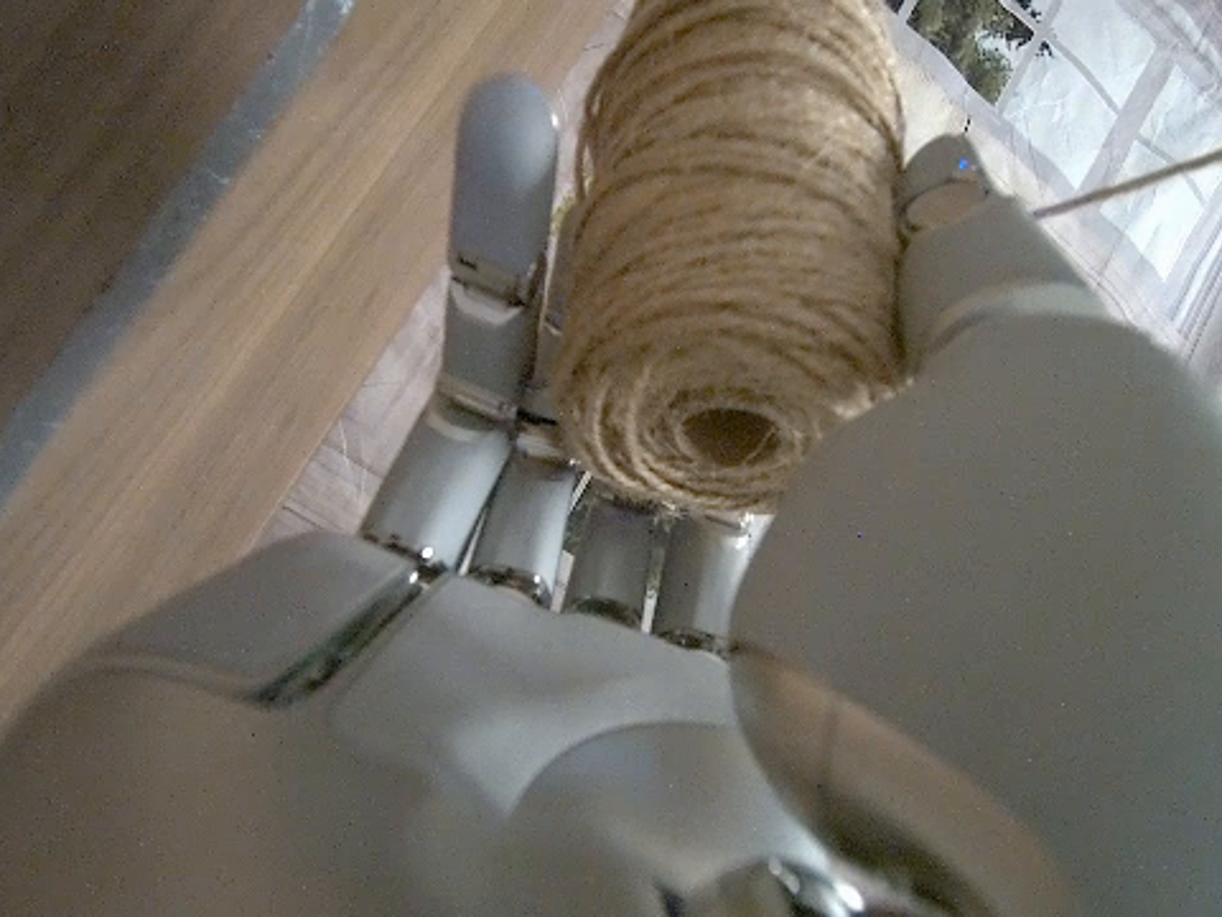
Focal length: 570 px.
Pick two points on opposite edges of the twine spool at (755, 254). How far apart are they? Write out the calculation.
True size ≈ 5.2 cm
Endpoints: (571, 254), (897, 254)
Apparent size = 897 − 571 = 326 px
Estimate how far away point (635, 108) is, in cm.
9.4
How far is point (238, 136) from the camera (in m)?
0.176
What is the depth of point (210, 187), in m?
0.178
